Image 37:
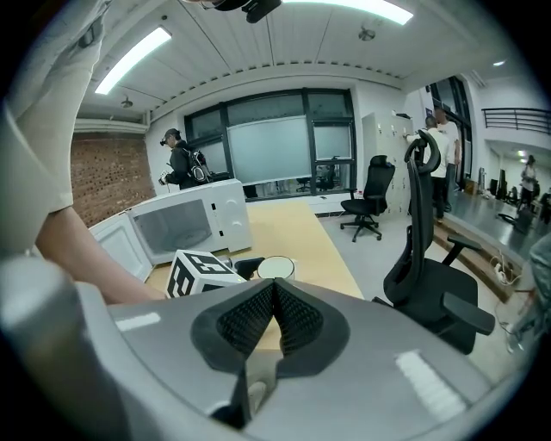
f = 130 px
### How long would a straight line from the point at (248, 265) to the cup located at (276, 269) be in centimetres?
Around 6.0 centimeters.

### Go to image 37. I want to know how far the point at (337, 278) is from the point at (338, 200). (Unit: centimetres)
Around 247.3 centimeters.

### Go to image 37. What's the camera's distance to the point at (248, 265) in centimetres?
Around 25.9 centimeters.

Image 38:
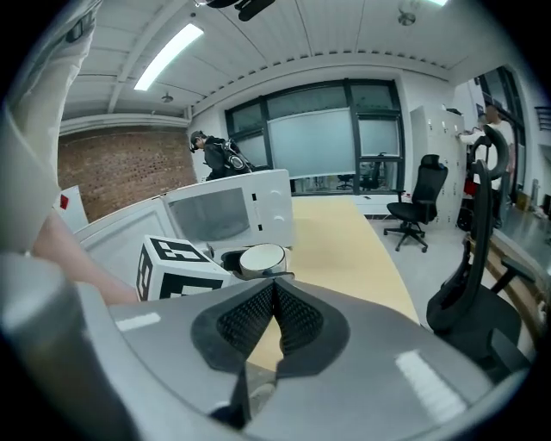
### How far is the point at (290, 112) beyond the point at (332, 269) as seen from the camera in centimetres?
Around 186.0 centimeters.

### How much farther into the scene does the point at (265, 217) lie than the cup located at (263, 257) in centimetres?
Around 17.8 centimeters.

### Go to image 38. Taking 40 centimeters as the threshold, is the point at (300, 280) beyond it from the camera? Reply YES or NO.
NO.

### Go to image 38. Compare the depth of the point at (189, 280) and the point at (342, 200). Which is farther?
The point at (342, 200).

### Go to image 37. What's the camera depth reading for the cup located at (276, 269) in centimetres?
Around 25.0 centimeters.

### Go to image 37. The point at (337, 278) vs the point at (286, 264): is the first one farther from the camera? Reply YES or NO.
YES.

